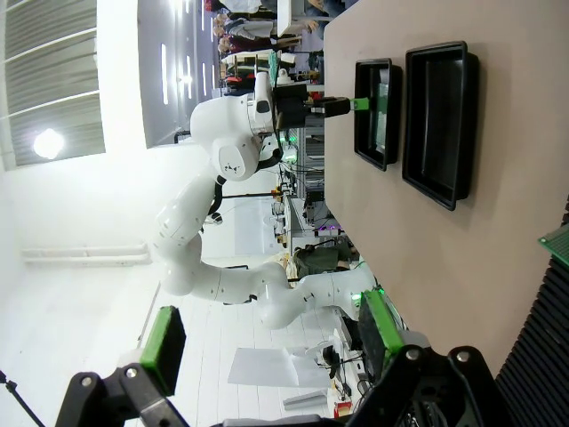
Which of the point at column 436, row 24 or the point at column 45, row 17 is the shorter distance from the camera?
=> the point at column 436, row 24
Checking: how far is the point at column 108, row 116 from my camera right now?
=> 373 centimeters
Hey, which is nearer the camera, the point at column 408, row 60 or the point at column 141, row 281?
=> the point at column 408, row 60
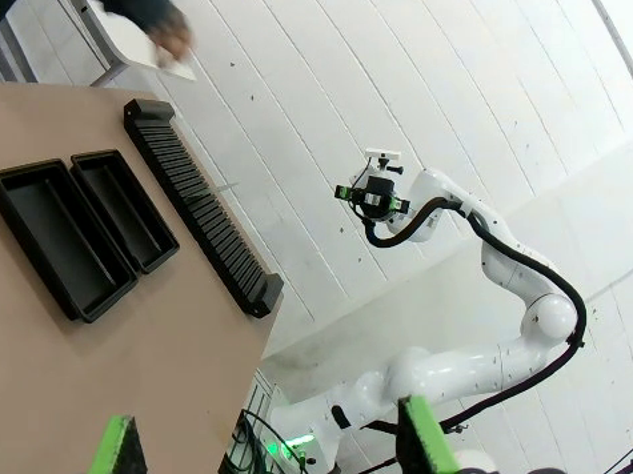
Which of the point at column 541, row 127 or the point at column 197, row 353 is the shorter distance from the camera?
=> the point at column 197, row 353
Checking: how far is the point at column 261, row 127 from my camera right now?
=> 199 centimeters
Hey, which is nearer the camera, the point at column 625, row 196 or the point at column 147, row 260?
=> the point at column 147, row 260
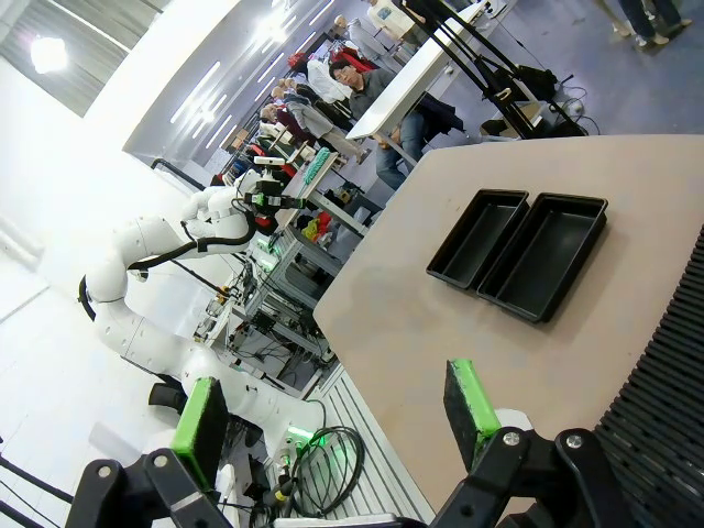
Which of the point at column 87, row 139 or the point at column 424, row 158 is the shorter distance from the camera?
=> the point at column 424, row 158
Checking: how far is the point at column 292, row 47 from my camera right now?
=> 603 centimeters
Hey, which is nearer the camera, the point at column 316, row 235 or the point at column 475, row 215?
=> the point at column 475, row 215
